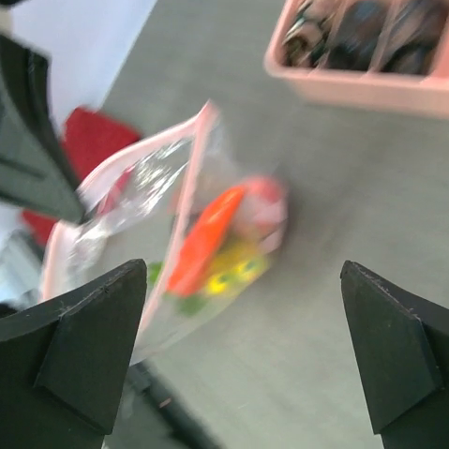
The distance from the fingertips to the carrot located at 204,240 is 0.126 m.
